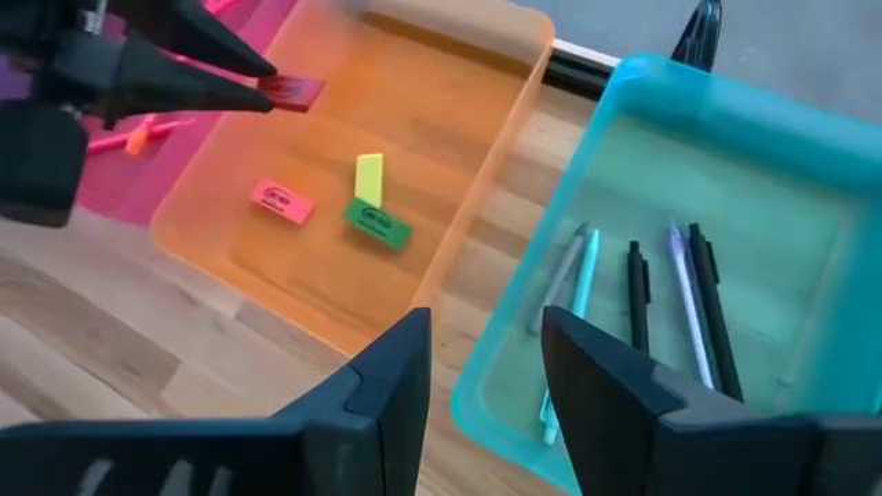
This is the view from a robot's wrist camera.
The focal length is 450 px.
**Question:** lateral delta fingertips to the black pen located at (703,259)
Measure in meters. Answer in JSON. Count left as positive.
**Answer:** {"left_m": -0.159}

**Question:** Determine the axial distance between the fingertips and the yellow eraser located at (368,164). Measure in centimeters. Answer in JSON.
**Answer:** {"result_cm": 25.5}

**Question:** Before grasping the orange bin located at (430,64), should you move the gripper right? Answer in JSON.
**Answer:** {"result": false}

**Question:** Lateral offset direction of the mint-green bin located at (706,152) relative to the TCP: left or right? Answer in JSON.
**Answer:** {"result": "right"}

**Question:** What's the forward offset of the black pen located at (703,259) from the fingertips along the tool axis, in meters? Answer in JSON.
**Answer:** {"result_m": 0.182}

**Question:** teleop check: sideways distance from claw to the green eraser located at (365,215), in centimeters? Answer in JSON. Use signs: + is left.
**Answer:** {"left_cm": 7.3}

